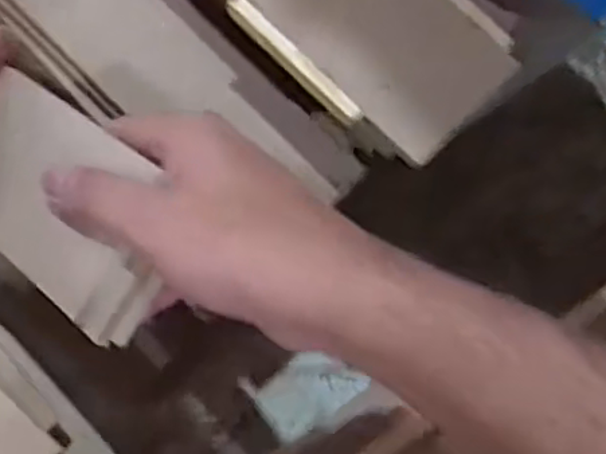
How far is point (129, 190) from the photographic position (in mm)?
261

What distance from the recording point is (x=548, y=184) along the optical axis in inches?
23.20

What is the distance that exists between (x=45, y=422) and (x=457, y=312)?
24.8cm

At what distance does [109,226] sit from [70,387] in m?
0.259

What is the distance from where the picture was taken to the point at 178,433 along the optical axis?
511mm

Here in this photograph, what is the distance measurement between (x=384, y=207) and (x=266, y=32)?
9.87 inches

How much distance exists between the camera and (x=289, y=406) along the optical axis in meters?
0.525

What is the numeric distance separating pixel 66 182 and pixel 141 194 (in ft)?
0.116

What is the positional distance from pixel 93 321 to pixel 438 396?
4.99 inches

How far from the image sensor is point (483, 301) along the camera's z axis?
23.2 centimetres

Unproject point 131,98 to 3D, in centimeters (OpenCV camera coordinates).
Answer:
(-8.9, -6.5, 38.0)

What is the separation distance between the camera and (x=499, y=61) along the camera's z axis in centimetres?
36.0

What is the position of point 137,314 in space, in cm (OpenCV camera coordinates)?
(-6.5, 3.5, 28.8)

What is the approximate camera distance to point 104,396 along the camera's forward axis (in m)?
0.490

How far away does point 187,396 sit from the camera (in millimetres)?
516

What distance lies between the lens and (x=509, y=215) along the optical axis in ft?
1.939

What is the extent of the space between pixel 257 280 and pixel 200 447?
0.309 m

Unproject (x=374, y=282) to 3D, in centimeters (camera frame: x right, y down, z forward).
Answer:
(2.0, 1.8, 23.9)
